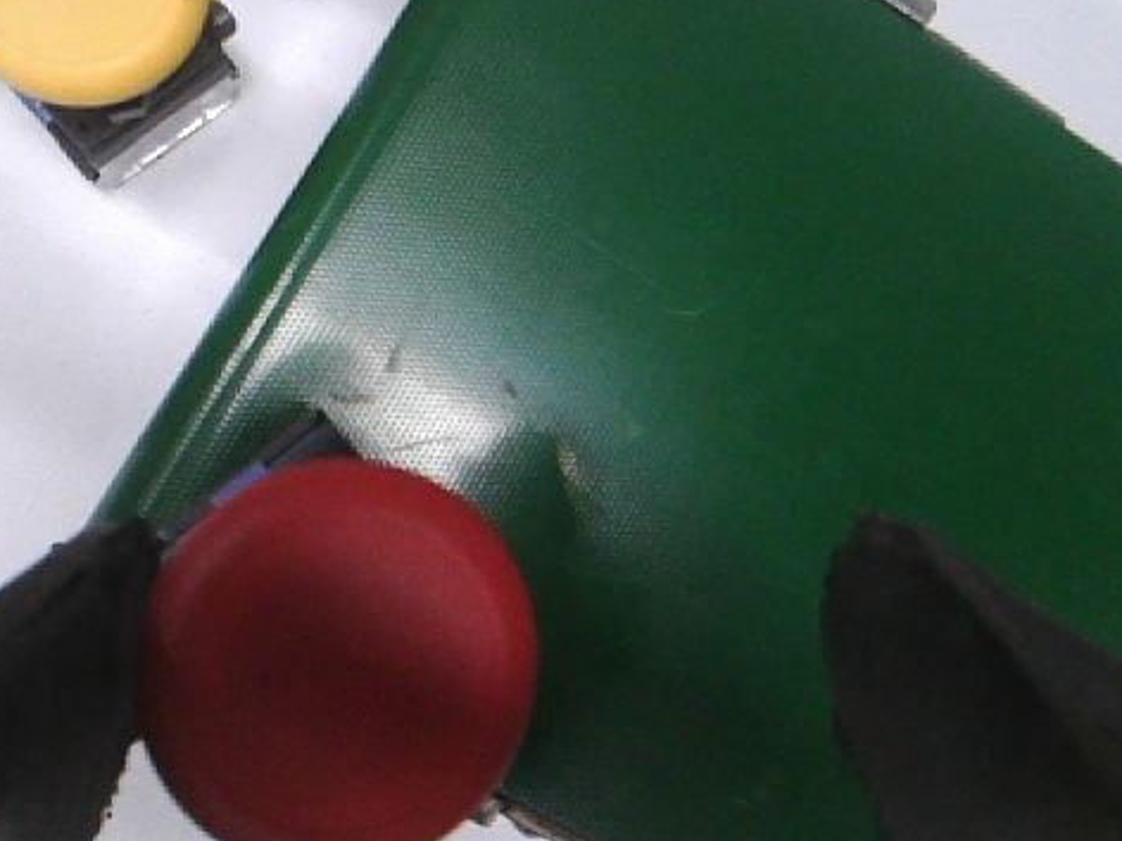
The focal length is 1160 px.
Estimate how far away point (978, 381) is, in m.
0.21
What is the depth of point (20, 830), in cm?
8.9
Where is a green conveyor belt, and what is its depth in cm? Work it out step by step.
Position in the image: (671, 253)
Endpoints: (530, 805), (1012, 93)
Span in the image = √((1012 - 530)² + (805 - 93)²) = 860 px
Real span ≈ 14.9 cm
Distance from the camera = focal length · real span / span in the image = 1160 · 14.9 / 860 = 20.1 cm
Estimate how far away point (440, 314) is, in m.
0.19
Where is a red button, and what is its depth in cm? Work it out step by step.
Position in the image: (338, 680)
Endpoints: (145, 644), (532, 687)
Span in the image = √((532 - 145)² + (687 - 644)²) = 389 px
Real span ≈ 3.9 cm
Distance from the camera = focal length · real span / span in the image = 1160 · 3.9 / 389 = 11.6 cm
